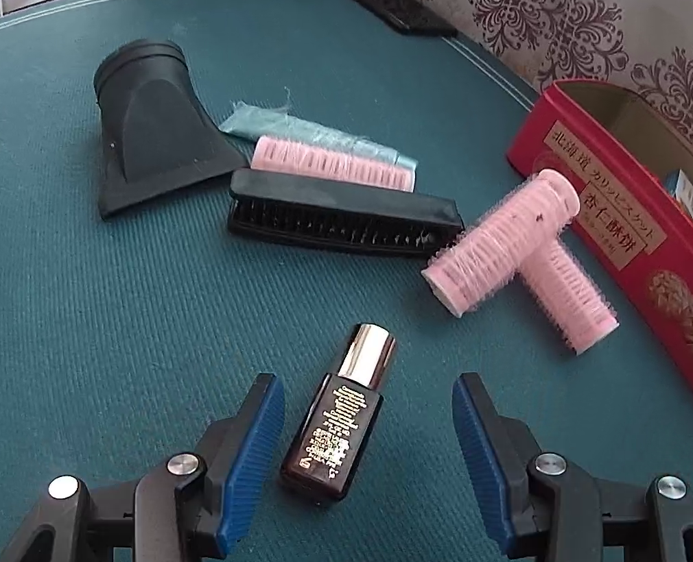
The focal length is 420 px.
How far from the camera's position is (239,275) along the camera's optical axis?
16.3cm

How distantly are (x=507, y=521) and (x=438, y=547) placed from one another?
6.7 cm

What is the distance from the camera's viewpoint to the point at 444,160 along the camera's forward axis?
23.7 centimetres

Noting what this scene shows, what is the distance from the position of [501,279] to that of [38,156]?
0.236m

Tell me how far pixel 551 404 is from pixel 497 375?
28 millimetres

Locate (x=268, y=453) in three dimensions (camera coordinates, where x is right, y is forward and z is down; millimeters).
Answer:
(-21, 102, 45)

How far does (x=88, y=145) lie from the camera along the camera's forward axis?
18.6cm

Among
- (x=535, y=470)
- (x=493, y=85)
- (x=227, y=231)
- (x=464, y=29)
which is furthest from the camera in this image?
(x=464, y=29)

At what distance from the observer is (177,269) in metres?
0.158

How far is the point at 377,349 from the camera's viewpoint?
137 millimetres

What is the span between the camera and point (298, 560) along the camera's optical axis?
0.107 metres

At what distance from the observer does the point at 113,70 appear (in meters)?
0.156

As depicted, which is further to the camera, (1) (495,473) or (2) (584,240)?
(2) (584,240)

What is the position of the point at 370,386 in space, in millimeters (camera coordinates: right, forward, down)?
(7, 130, 33)

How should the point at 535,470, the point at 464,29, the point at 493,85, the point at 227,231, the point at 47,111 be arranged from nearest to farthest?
the point at 535,470 → the point at 227,231 → the point at 47,111 → the point at 493,85 → the point at 464,29

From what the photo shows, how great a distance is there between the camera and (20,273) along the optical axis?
13.8 cm

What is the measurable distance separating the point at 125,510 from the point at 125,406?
0.064m

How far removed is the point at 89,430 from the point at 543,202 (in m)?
0.187

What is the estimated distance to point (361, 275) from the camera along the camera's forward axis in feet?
0.573

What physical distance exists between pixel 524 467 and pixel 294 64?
0.927ft

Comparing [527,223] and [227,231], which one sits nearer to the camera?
[527,223]

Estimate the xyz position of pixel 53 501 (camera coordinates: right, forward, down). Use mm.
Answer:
(-58, 60, 43)
